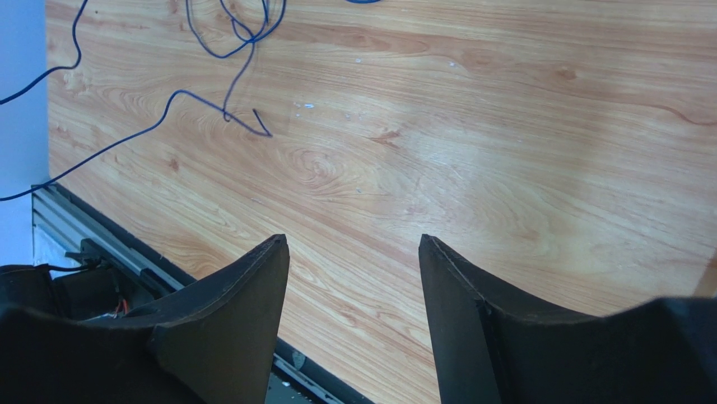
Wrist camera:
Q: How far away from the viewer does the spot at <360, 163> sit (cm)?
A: The spot at <360, 163> sits about 26.7 cm away.
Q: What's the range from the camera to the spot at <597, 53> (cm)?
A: The spot at <597, 53> sits about 18.3 cm away.
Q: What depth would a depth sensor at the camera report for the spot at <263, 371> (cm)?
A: The depth is 11.0 cm.
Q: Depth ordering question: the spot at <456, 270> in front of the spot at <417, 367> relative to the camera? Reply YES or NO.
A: YES
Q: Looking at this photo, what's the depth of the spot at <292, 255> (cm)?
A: It's 31.5 cm away.
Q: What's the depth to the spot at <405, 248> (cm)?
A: Depth: 25.6 cm.
